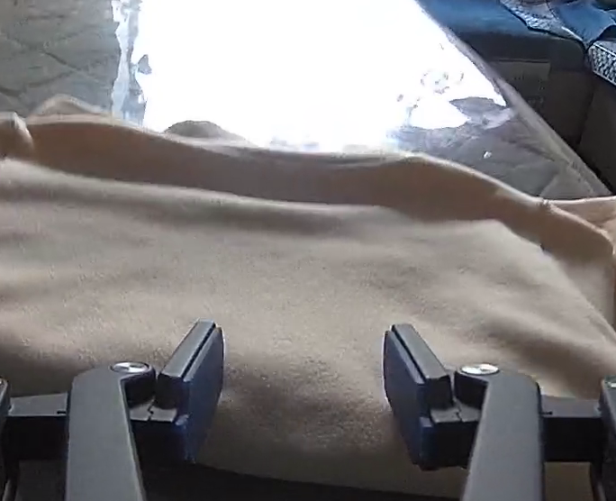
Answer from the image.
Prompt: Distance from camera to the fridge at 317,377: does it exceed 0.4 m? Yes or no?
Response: Not in frame.

